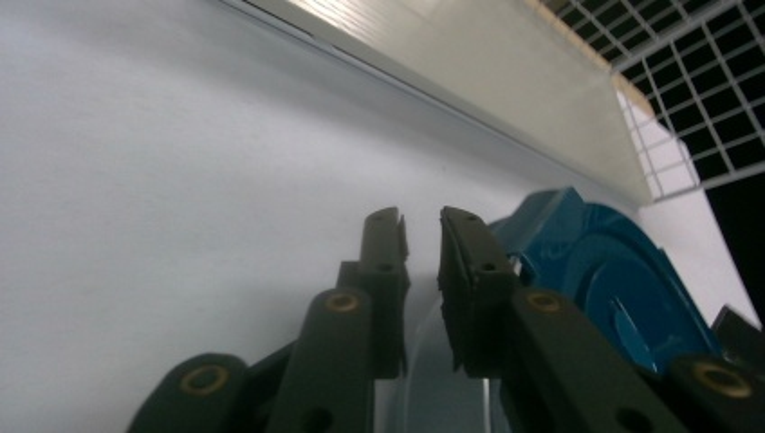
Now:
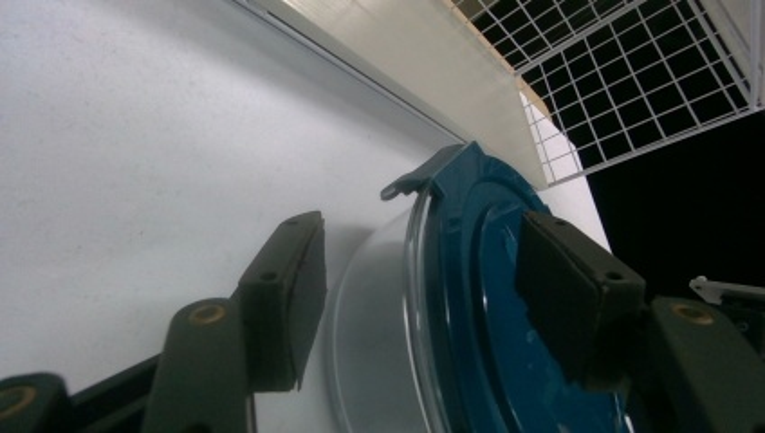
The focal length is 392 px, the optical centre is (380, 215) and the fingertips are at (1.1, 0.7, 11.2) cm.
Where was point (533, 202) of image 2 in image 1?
[651, 257]
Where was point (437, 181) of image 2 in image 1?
[528, 255]
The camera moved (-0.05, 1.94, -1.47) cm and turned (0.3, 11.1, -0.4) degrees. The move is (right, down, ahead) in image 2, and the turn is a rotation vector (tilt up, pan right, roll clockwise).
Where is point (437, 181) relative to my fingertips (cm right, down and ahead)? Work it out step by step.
In image 1: (528, 255)
Lens distortion: small
Corrected for the turn = (528, 255) rotated by (-0.3, -11.1, 0.4) degrees = (446, 256)
Disparity in y = 256 - 181 = 75 px
Pixels from centre = 256 - 215 = 41 px
Depth = (focal length * move down - pixels from centre * move ahead) / disparity = (392 * 1.94 - 41 * (-1.47)) / 75 = (760.48 - (-60.27)) / 75 = 820.75 / 75 = 10.9 cm
Right of the camera = (x - centre x) * depth / focal length = (437 - 380) * 10.9 / 392 = 1.6 cm
Down from the camera = (y - centre y) * depth / focal length = (181 - 215) * 10.9 / 392 = -0.9 cm
From the fingertips = (right, down, depth) - fingertips = (1.6, -0.9, 10.9) - (1.1, 0.7, 11.2) = (0.5, -1.6, -0.3) cm
Would closing now pinch that exact spot? maybe
